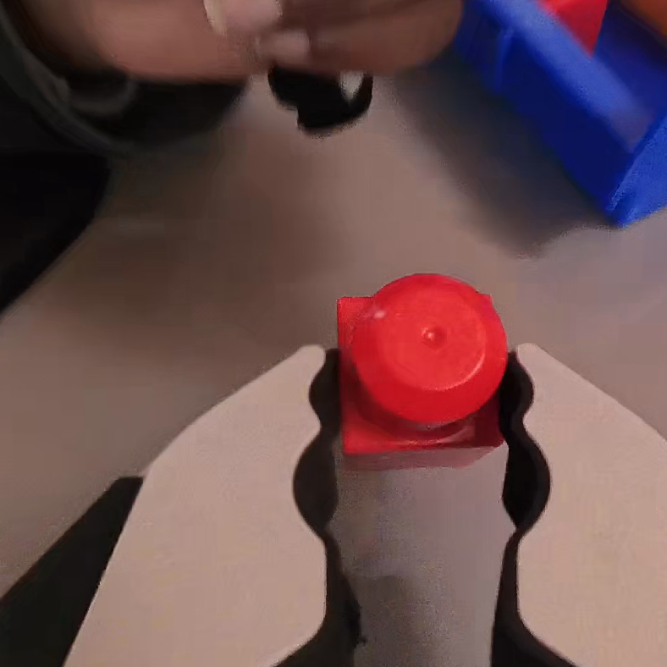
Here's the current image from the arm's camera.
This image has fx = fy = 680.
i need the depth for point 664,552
It's roughly 7.5 cm from the lens.
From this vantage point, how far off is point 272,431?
10.4 cm.
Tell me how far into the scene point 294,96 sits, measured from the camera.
Maybe 18.6 cm.
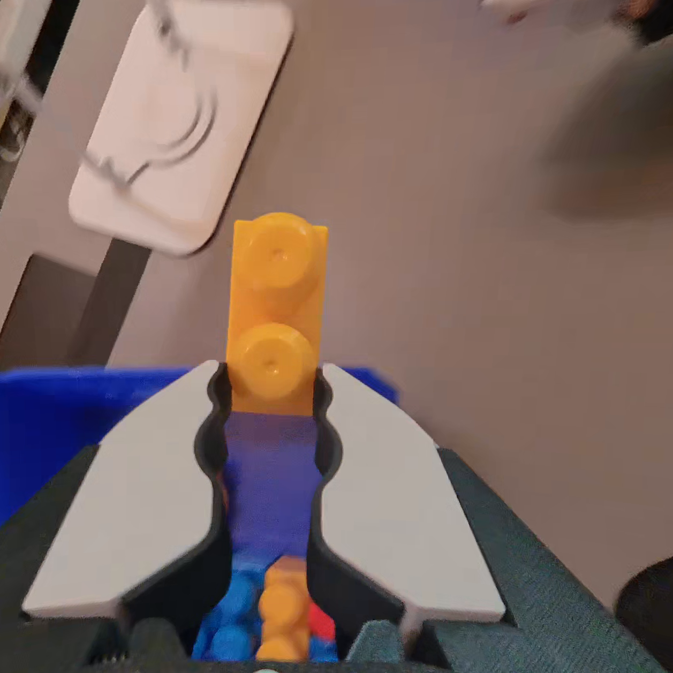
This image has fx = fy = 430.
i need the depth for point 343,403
It's roughly 10.7 cm from the lens.
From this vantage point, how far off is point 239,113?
40.0 cm.
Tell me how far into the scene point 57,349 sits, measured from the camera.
Maybe 38.3 cm.
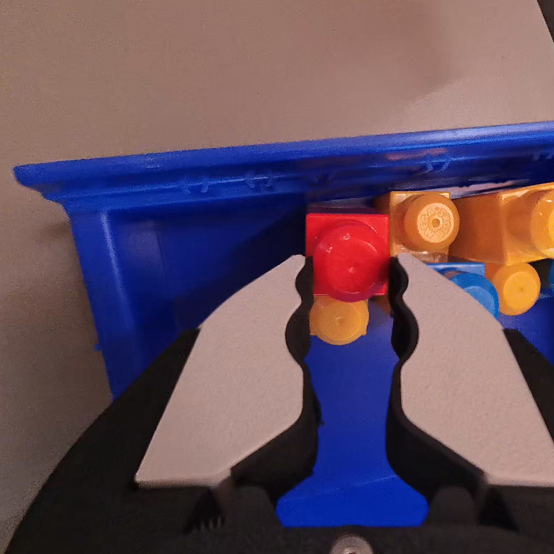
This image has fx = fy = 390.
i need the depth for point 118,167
It's roughly 12.5 cm from the lens.
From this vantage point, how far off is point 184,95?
22.0 cm.
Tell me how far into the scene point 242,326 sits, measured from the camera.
Maybe 9.8 cm.
